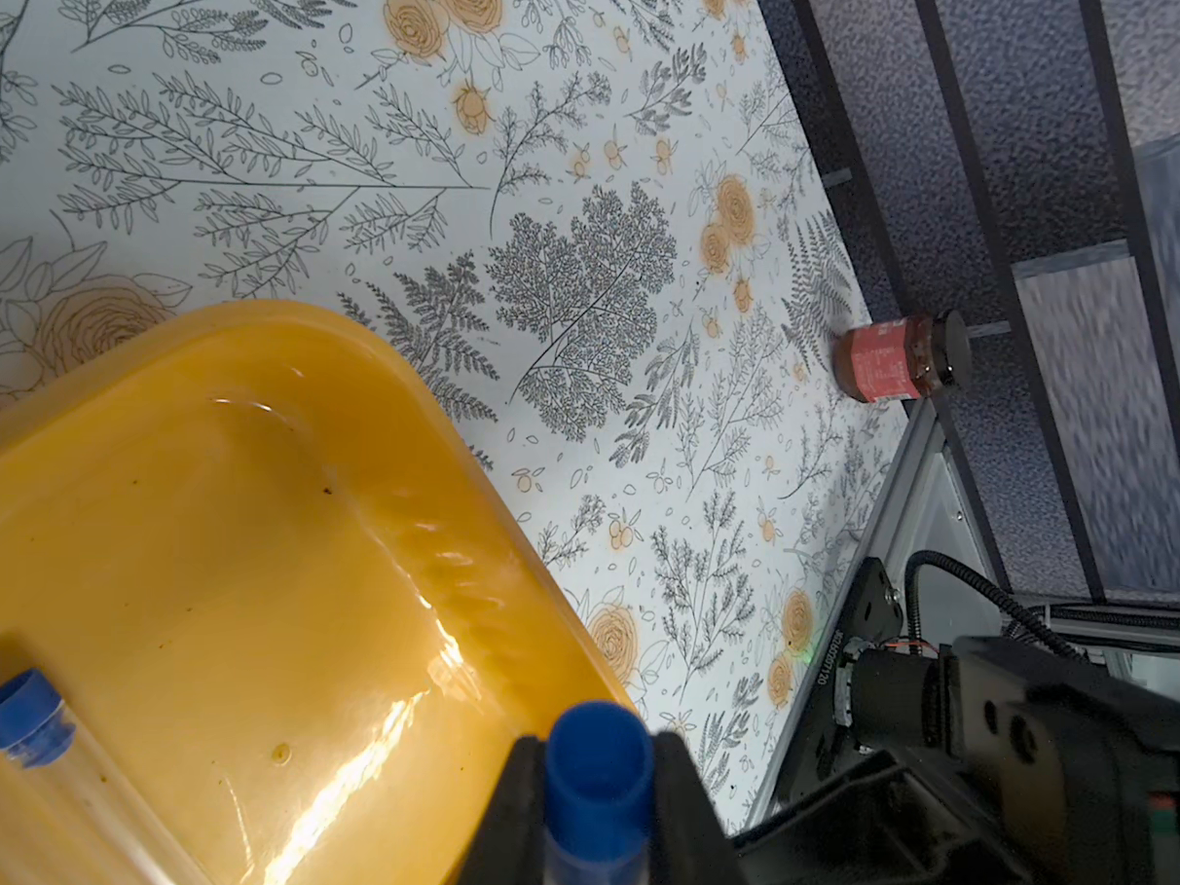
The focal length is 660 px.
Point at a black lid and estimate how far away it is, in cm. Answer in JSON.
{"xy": [951, 326], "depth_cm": 46.5}
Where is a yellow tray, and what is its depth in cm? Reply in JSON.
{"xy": [224, 529], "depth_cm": 21.0}
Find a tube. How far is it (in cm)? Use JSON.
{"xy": [601, 755], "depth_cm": 8.6}
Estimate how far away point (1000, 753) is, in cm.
13.6
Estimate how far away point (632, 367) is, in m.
0.358
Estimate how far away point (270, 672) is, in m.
0.216
